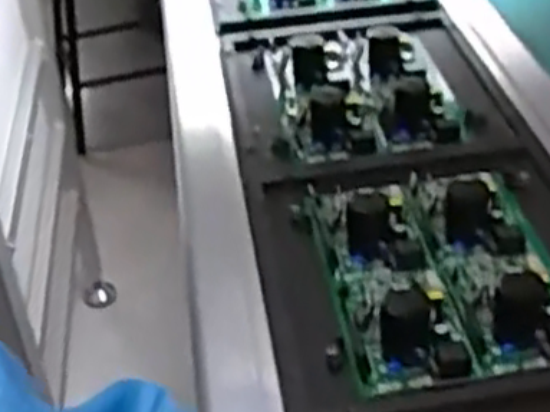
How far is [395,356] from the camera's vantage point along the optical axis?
1.900 feet

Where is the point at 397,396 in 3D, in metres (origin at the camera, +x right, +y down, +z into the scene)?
(0.069, 0.109, 0.559)

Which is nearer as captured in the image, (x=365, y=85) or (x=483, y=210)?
(x=483, y=210)

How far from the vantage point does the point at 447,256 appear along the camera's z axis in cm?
67.1

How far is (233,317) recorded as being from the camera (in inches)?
37.47

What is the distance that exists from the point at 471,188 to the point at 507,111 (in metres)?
0.16

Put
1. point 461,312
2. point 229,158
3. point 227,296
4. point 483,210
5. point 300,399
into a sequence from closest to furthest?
1. point 300,399
2. point 461,312
3. point 483,210
4. point 229,158
5. point 227,296

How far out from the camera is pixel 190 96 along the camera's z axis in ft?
2.93

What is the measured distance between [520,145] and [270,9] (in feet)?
1.23

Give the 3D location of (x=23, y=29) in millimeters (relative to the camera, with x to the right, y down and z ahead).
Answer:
(-363, -255, 1488)

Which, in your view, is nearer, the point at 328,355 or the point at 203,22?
the point at 328,355

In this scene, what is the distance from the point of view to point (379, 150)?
2.572 ft

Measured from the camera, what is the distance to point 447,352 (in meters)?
0.58

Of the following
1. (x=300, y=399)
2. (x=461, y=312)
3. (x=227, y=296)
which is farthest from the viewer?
(x=227, y=296)

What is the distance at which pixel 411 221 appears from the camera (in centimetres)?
68.3

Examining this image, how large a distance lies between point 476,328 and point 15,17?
105.6 cm

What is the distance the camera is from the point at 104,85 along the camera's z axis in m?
2.19

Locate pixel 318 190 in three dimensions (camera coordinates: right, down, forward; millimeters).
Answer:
(32, -12, 738)

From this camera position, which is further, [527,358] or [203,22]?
[203,22]

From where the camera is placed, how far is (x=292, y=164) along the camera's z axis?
0.78 metres

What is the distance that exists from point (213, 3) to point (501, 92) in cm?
34.9

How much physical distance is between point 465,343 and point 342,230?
0.14 metres

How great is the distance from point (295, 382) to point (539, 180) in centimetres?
24.9
